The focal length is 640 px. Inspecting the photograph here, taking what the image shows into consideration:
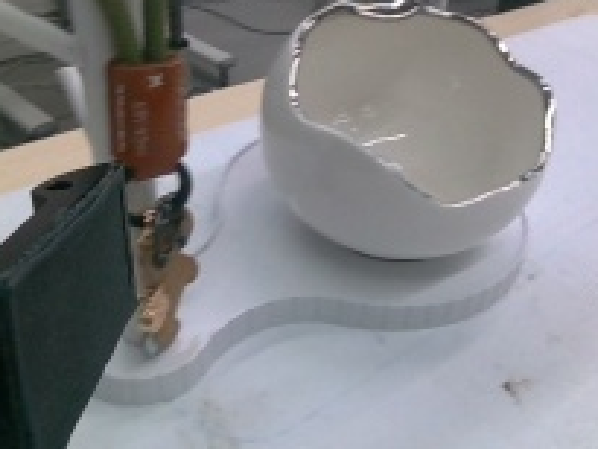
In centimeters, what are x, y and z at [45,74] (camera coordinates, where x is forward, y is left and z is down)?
(178.9, 71.9, -42.8)

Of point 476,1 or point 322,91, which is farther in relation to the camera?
point 476,1

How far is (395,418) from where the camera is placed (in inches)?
10.01

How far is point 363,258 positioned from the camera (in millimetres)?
306

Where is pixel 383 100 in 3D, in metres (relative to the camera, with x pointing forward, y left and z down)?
(0.352, -0.048, -0.070)

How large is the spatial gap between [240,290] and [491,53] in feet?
0.571

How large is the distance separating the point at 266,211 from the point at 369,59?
3.80 inches

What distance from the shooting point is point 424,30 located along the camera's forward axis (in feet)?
1.063

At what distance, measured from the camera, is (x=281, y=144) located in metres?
0.269

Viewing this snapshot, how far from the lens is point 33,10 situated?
2087 millimetres

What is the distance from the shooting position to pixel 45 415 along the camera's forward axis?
0.074 m

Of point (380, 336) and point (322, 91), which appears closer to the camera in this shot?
point (380, 336)

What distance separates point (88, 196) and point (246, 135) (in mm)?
326

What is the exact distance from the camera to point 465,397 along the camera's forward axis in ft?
0.865

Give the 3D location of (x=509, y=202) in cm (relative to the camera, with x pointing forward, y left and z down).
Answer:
(26.5, -8.9, -0.9)

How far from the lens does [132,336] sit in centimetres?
25.5

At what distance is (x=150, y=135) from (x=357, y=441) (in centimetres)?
14.0

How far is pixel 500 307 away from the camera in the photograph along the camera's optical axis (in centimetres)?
30.6

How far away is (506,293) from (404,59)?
135mm

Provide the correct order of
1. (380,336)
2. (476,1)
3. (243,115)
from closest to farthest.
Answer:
1. (380,336)
2. (243,115)
3. (476,1)

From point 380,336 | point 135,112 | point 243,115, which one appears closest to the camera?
point 135,112

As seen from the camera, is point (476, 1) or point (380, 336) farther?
point (476, 1)

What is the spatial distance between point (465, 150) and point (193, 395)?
0.185 meters
